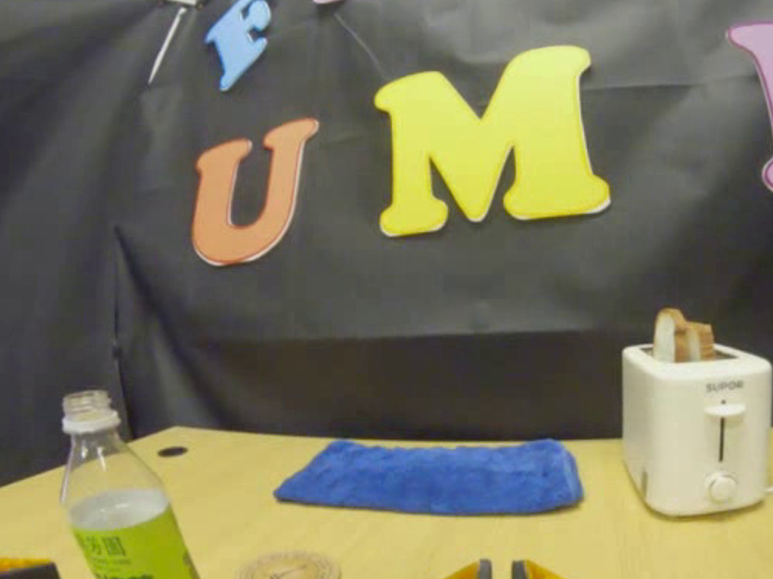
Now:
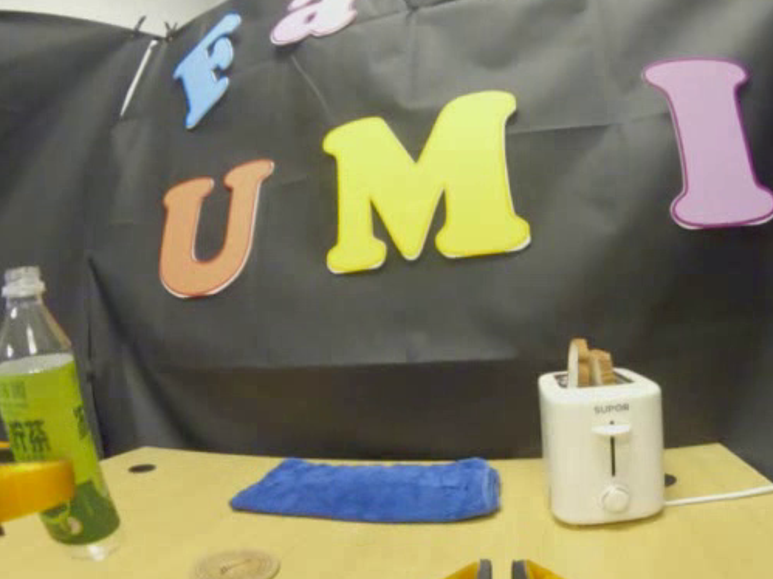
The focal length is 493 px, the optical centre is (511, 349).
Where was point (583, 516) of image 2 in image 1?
[685, 506]
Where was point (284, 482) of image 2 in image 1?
[334, 467]
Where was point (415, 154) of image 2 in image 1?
[479, 109]
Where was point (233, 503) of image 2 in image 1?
[278, 493]
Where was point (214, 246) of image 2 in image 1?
[253, 210]
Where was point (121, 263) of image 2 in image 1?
[150, 231]
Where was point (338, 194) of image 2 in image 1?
[393, 152]
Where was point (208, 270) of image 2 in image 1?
[246, 235]
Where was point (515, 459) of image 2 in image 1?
[590, 440]
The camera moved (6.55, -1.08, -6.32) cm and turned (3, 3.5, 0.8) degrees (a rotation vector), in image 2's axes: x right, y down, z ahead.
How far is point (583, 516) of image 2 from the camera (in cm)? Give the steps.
Same point in image 1: (685, 506)
Lens distortion: too large to triangulate
Estimated depth ~ 50.2 cm
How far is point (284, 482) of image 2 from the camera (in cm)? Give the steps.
Same point in image 1: (334, 467)
Lens distortion: too large to triangulate
Estimated depth ~ 63.5 cm
